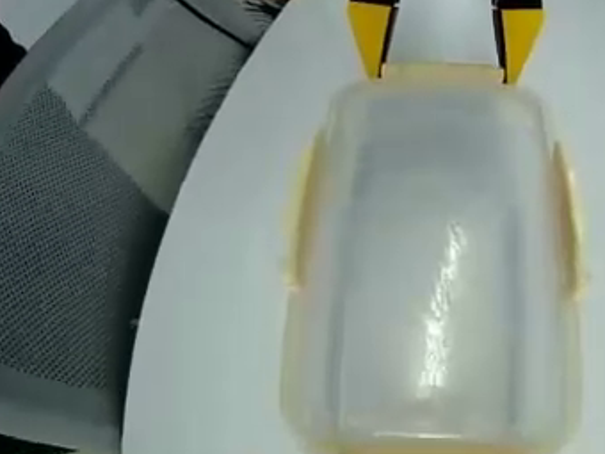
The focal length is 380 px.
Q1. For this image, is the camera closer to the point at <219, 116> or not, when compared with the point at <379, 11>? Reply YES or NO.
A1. NO

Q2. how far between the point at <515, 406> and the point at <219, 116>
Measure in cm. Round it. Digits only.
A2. 32

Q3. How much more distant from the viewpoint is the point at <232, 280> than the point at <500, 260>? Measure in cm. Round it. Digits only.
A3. 7

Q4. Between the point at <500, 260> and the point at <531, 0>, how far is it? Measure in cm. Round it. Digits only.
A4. 14

